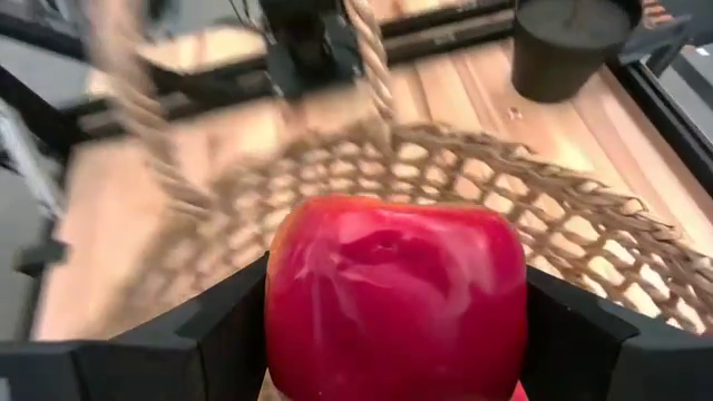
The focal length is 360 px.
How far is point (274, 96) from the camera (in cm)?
50.1
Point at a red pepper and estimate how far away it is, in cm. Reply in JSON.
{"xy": [397, 296], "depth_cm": 7.1}
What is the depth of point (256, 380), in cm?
8.3
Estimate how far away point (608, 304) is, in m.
0.070
